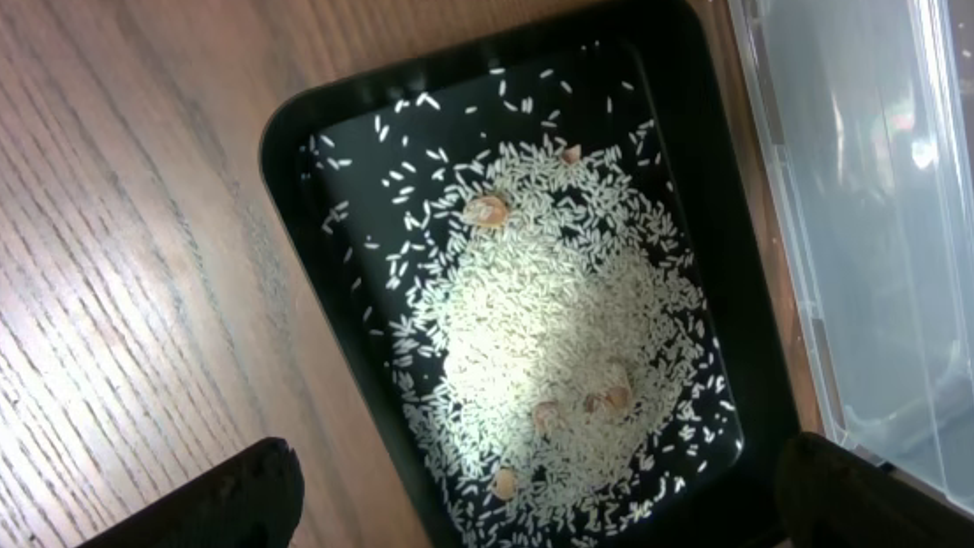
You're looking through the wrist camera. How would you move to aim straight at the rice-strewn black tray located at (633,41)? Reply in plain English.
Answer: About 47mm to the right and 47mm up.
